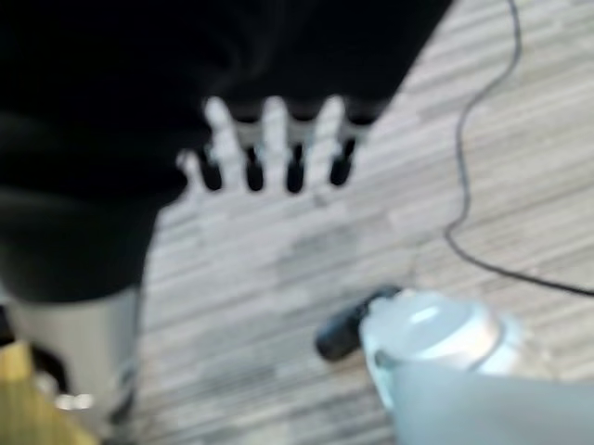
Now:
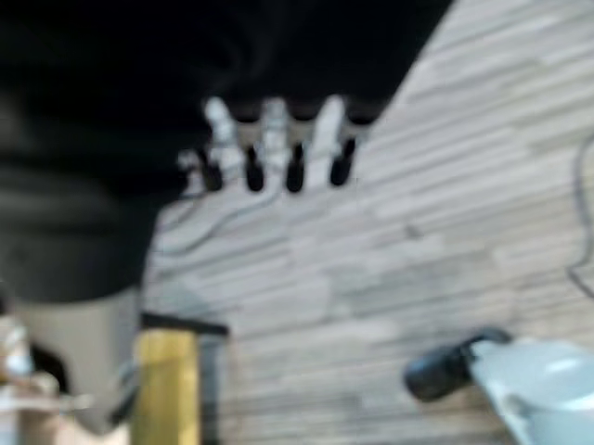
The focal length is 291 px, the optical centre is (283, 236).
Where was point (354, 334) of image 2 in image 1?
[267, 307]
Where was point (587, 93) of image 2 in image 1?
[469, 61]
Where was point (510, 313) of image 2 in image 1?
[404, 269]
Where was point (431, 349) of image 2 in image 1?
[338, 312]
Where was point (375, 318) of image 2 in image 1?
[287, 289]
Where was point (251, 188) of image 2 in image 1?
on the gripper
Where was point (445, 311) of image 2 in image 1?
[349, 275]
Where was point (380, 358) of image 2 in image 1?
[293, 327]
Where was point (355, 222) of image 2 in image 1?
[265, 195]
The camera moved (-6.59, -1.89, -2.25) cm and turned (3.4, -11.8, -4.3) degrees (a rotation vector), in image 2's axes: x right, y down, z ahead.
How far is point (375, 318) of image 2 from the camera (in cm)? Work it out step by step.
Match in image 1: (287, 289)
Lens distortion: small
With the camera's turn undone = (287, 289) rotated by (-3.4, 11.8, 4.3) degrees = (344, 311)
Disparity in x = 344 − 375 = -31 px
Pixels from centre = 344 − 283 = 61 px
Depth = (focal length × move right − pixels from centre × move ahead) / disparity = (291 × (-6.59) − 61 × (-2.25)) / (-31) = (-1917.69 − (-137.25)) / (-31) = -1780.44 / (-31) = 57.4 cm
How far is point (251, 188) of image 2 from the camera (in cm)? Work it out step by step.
Match in image 1: it moves with the camera, so can't triangulate
Depth by eye ≈ 17.5 cm
